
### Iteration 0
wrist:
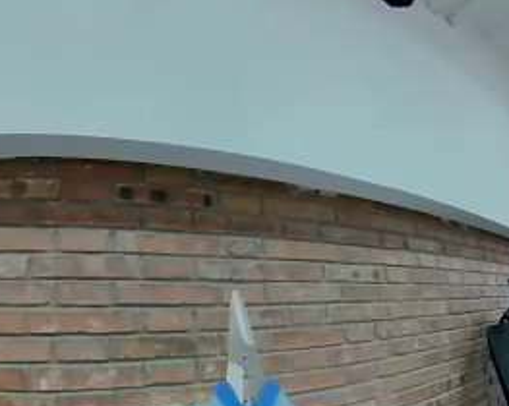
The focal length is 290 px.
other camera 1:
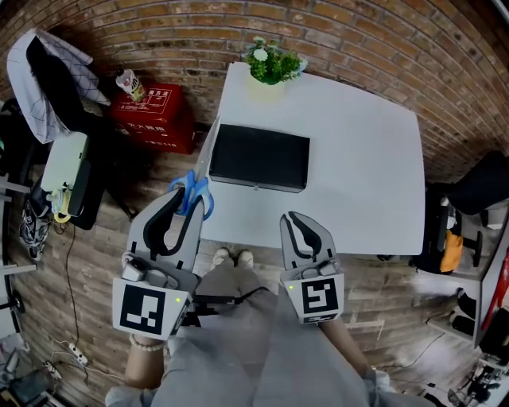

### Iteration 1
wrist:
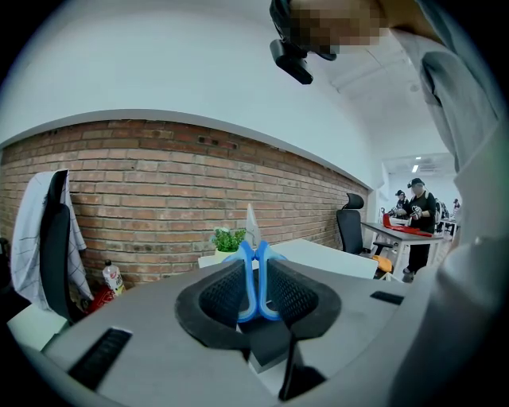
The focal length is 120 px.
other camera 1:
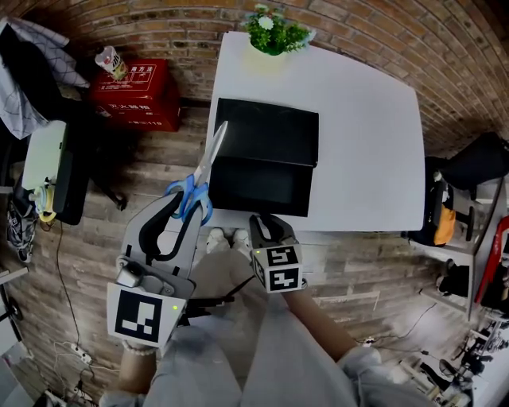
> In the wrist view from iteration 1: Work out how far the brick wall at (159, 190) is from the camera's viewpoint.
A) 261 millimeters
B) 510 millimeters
B)
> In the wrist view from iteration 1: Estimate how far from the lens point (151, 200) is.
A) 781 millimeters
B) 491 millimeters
B)
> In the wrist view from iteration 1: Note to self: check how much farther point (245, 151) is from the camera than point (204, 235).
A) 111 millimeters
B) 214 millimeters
A)
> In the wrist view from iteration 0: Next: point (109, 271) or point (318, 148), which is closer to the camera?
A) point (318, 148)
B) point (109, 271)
B)
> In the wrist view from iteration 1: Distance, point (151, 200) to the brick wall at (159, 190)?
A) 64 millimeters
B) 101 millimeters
A)
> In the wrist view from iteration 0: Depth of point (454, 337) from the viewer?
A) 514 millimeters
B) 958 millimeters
B)
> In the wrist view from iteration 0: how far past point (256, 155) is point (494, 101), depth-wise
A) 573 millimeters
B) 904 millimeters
B)
